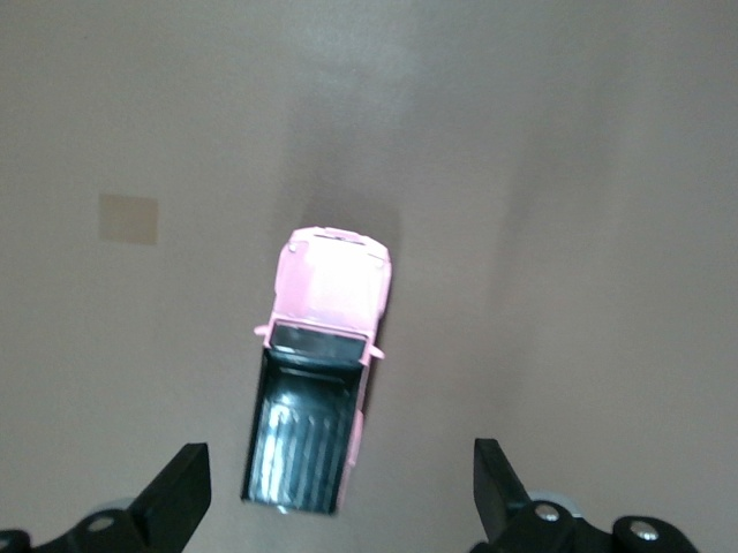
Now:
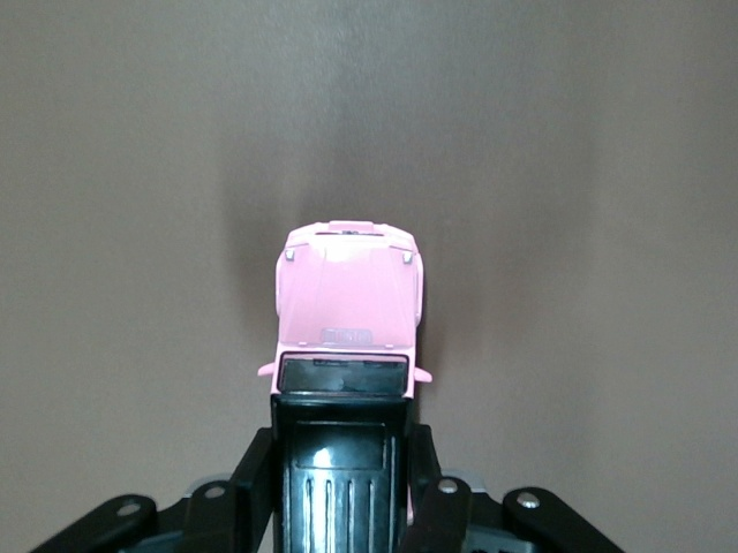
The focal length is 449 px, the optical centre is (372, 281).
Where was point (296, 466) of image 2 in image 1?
moved
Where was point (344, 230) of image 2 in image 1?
moved
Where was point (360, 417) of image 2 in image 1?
moved
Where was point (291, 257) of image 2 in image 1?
moved
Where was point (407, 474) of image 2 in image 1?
on the gripper
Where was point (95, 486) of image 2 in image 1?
out of view
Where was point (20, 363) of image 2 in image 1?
out of view
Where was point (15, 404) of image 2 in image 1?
out of view
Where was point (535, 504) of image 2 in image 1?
on the gripper
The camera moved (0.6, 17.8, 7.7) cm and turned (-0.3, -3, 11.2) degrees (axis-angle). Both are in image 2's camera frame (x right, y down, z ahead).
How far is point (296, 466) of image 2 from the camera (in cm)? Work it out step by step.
In image 1: it moved, so can't triangulate
Estimated depth ≈ 13.9 cm
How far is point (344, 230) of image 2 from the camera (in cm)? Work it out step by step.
In image 1: it moved, so can't triangulate
Estimated depth ≈ 15.3 cm
